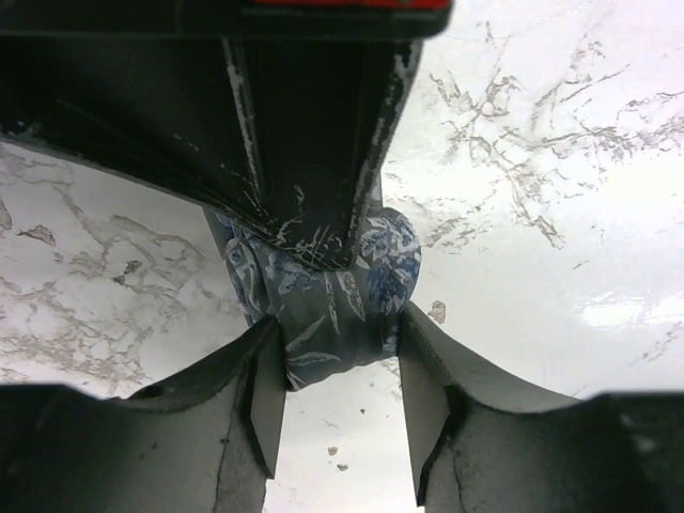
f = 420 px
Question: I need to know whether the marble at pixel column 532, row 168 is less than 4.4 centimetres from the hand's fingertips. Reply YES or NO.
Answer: NO

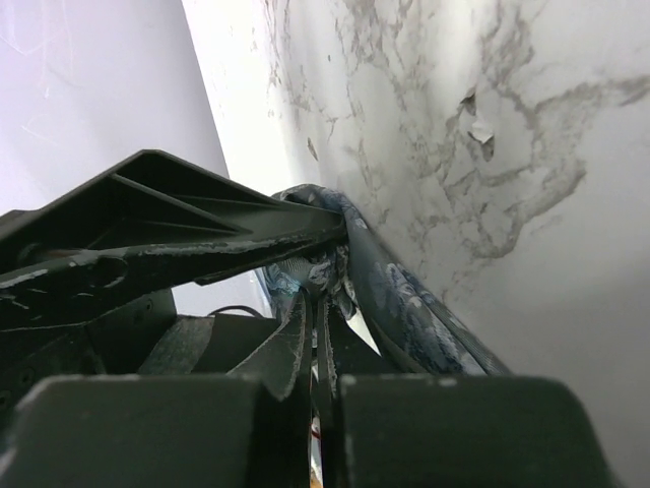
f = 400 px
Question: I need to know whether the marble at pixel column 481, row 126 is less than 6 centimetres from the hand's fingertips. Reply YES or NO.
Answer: NO

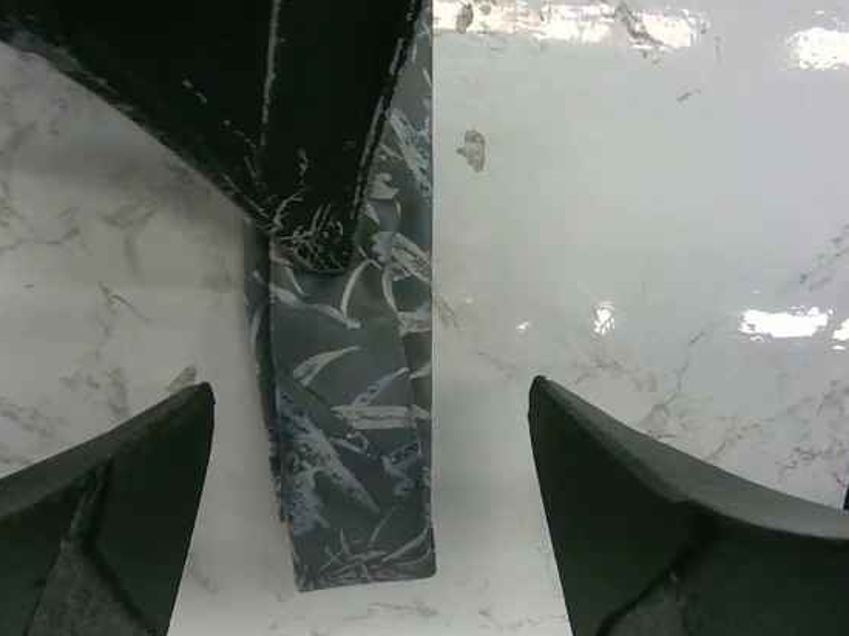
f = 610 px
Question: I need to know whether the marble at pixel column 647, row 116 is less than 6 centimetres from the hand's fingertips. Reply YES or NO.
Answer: NO

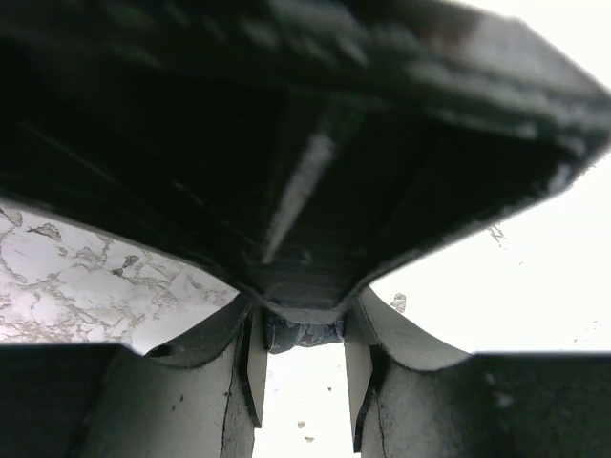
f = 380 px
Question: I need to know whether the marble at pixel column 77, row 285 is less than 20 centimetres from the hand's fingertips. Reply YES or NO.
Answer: YES

